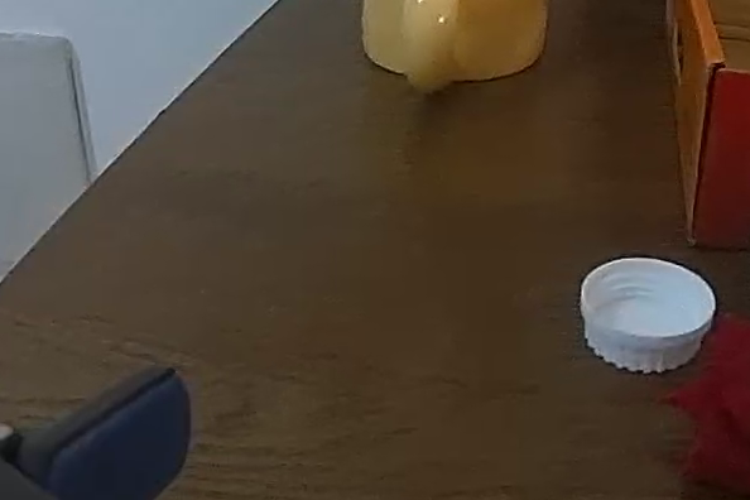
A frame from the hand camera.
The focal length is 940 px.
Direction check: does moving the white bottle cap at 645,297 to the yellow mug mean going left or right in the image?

left

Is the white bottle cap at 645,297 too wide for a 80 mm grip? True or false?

false

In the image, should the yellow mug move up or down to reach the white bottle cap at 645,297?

down

